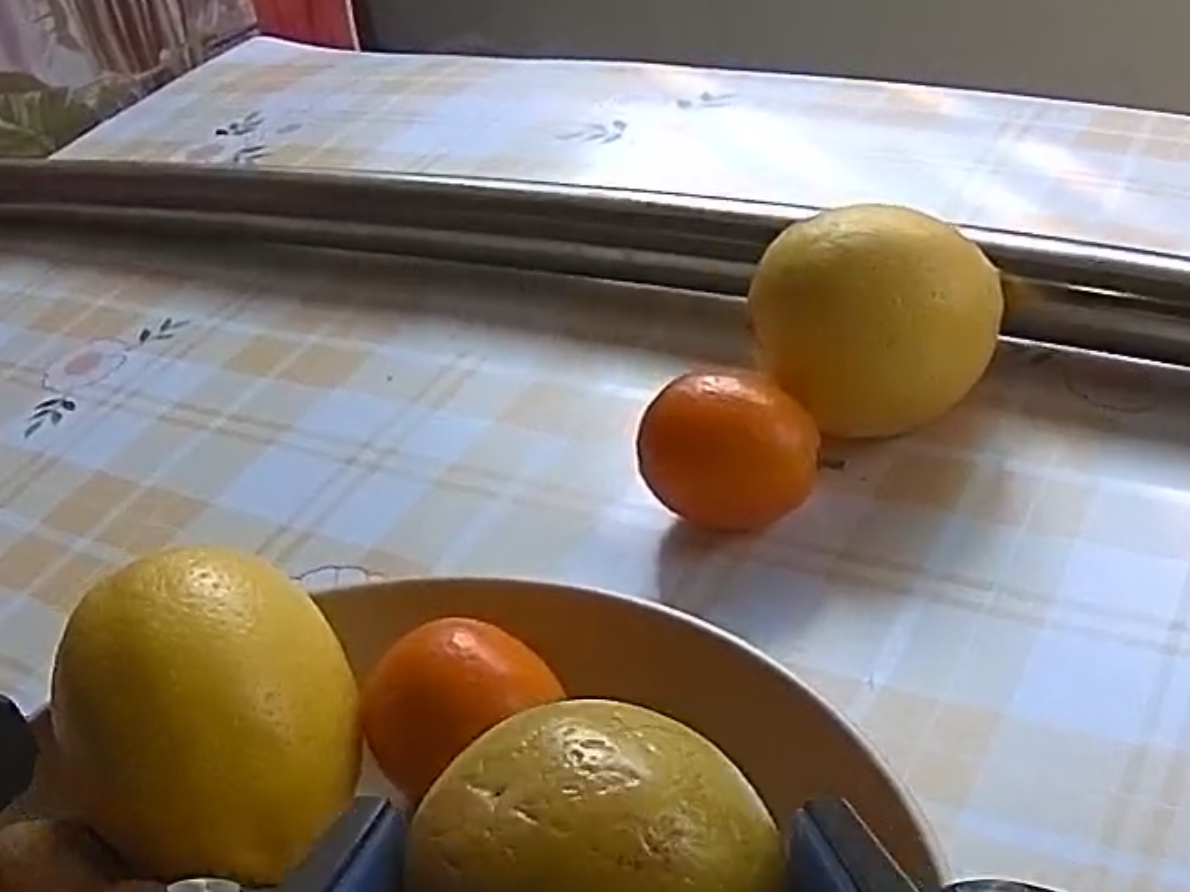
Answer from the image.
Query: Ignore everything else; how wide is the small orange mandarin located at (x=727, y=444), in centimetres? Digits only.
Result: 4.0
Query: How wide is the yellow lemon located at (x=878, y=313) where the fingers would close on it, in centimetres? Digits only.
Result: 5.5
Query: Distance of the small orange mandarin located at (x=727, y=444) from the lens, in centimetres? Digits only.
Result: 29.4
